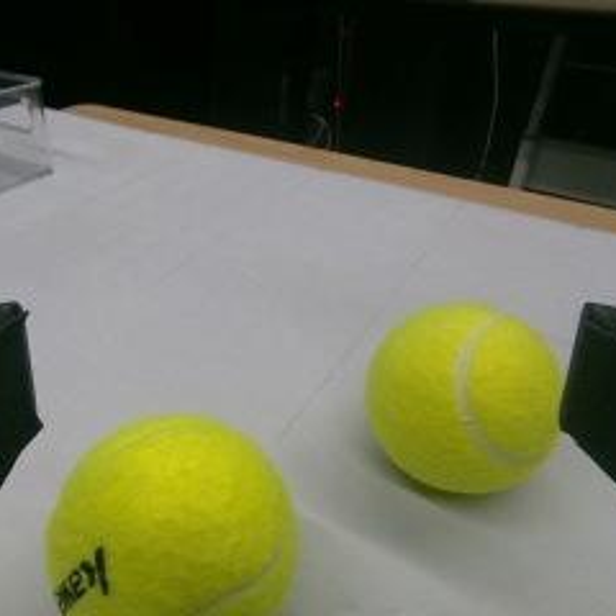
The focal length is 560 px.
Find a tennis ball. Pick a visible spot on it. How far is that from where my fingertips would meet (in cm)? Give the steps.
Where the fingertips would meet: at (294, 340), depth ≈ 11.2 cm
Tennis ball: at (173, 519), depth ≈ 12.4 cm
Ahead = object depth - fingertip depth = 12.4 - 11.2 = 1.2 cm
Right of the fingertips ≈ -2.6 cm
Down from the fingertips ≈ 4.1 cm
Straight-line distance = √(ahead² + right² + down²) = √(1.2² + (-2.6)² + 4.1²) = 5.0 cm
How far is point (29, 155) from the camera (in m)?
0.44
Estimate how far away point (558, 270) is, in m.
0.34
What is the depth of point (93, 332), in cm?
28.1
